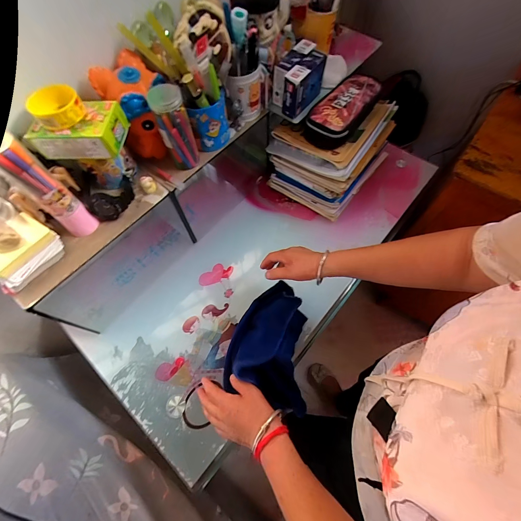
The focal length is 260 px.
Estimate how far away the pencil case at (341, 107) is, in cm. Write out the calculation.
Opposite edges: (368, 76), (313, 145)
Actual span ≈ 20.5 cm
Apparent span = √((368 − 313)² + (145 − 76)²) = 88 px
Distance from the camera = focal length × actual span ÷ apparent span = 260 × 20.5 ÷ 88 = 60.6 cm
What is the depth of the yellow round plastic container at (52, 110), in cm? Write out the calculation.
Opposite edges: (25, 107), (84, 107)
Actual span ≈ 8.6 cm
Apparent span = 84 − 25 = 59 px
Distance from the camera = focal length × actual span ÷ apparent span = 260 × 8.6 ÷ 59 = 37.9 cm
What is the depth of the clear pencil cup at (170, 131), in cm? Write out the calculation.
Opposite edges: (159, 83), (188, 169)
Actual span ≈ 16.2 cm
Apparent span = √((188 − 159)² + (169 − 83)²) = 91 px
Distance from the camera = focal length × actual span ÷ apparent span = 260 × 16.2 ÷ 91 = 46.3 cm
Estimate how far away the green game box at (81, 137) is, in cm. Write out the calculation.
Opposite edges: (25, 133), (127, 133)
Actual span ≈ 16.0 cm
Apparent span = 127 − 25 = 102 px
Distance from the camera = focal length × actual span ÷ apparent span = 260 × 16.0 ÷ 102 = 40.8 cm
